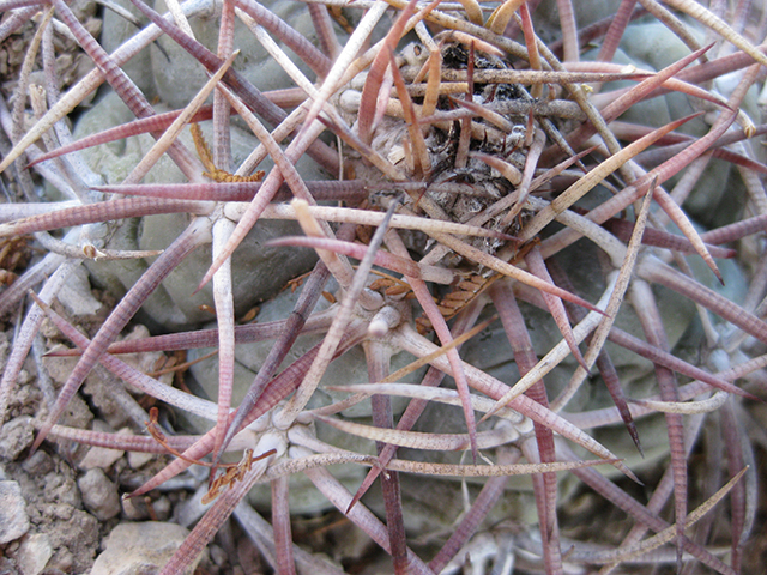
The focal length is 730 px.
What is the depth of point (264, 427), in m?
0.128
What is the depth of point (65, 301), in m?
0.144
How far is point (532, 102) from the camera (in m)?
0.118
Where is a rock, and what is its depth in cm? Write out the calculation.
Location: (100, 494)
Endpoints: (88, 472), (110, 518)
Apparent size = sqrt((110 - 88)**2 + (518 - 472)**2) = 51 px
Real size ~ 1.0 cm
Depth = focal length * real size / apparent size = 730 * 1.0 / 51 = 14.3 cm
